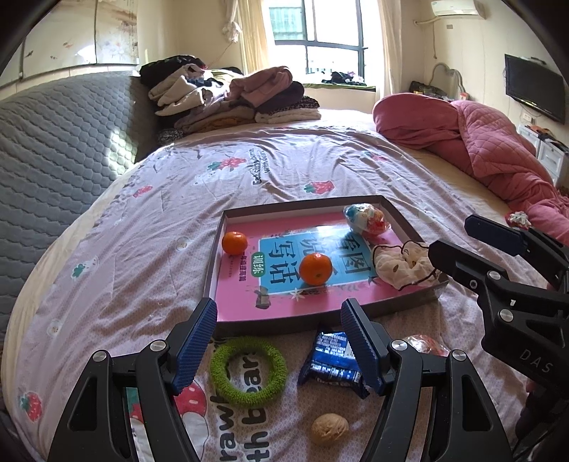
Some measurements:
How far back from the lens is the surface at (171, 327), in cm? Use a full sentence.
The camera sees the surface at (171, 327) at a depth of 23.5 cm.

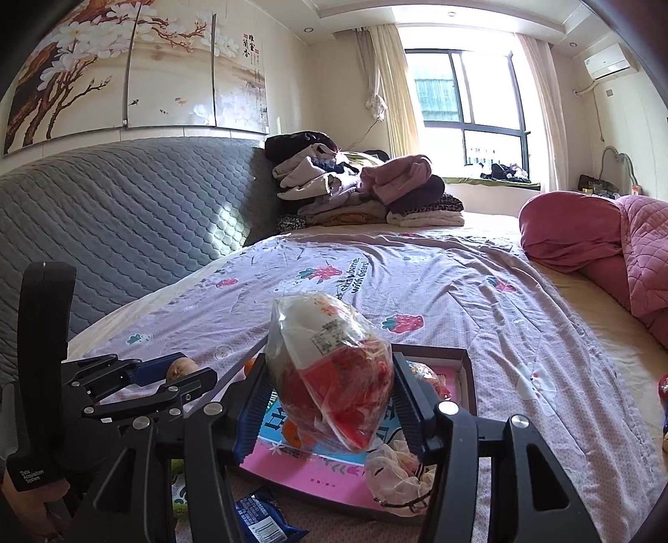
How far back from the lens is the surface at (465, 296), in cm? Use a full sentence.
The camera sees the surface at (465, 296) at a depth of 47.4 cm.

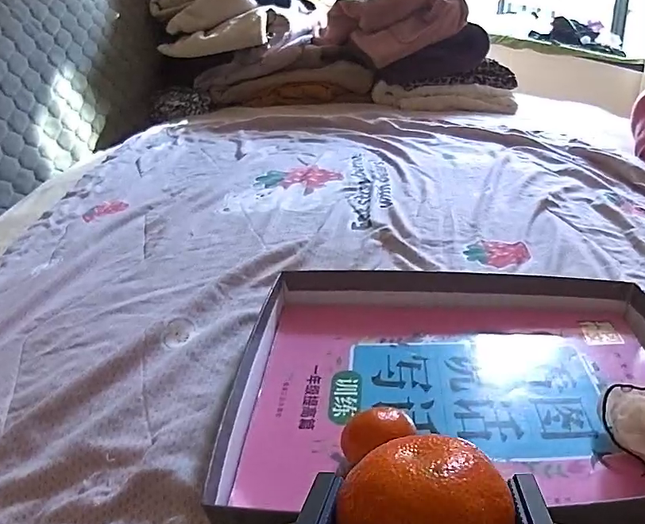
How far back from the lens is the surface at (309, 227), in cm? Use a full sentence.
The camera sees the surface at (309, 227) at a depth of 52.5 cm.

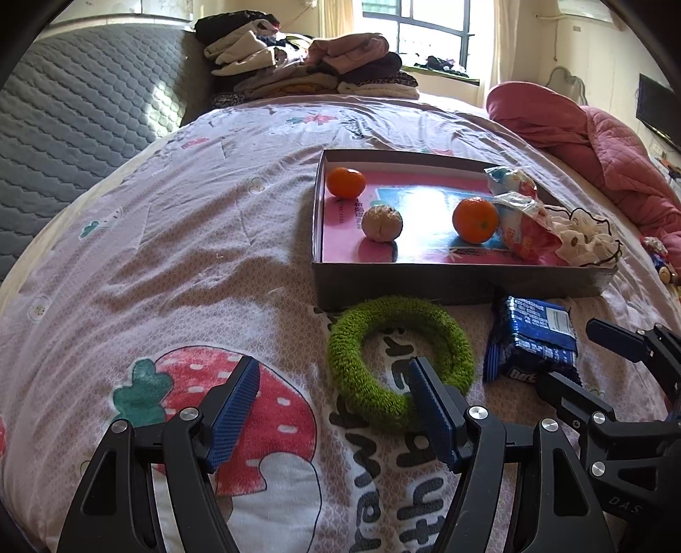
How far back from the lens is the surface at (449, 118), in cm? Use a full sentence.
The camera sees the surface at (449, 118) at a depth of 58.4 cm.

